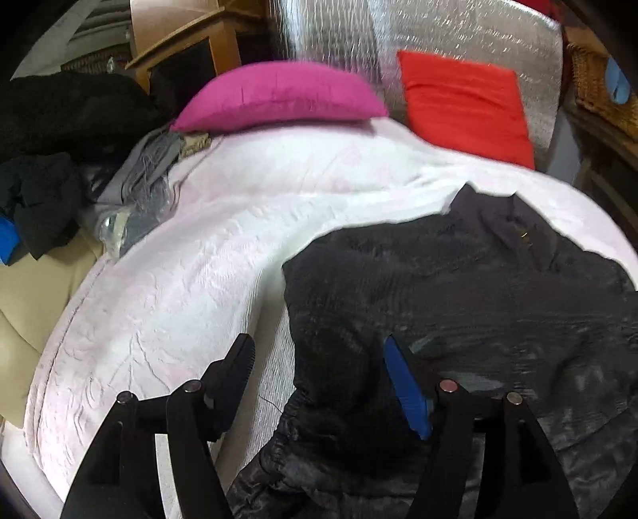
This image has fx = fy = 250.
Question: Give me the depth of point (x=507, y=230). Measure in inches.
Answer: 8.6 inches, roughly.

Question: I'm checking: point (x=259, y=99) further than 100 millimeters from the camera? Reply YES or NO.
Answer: YES

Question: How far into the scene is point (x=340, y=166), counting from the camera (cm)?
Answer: Its depth is about 37.8 centimeters.

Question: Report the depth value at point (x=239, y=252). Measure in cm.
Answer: 28.6 centimeters from the camera.

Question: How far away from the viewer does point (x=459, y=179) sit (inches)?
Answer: I'd say 14.2 inches.

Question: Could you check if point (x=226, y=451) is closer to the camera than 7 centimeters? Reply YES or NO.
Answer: NO

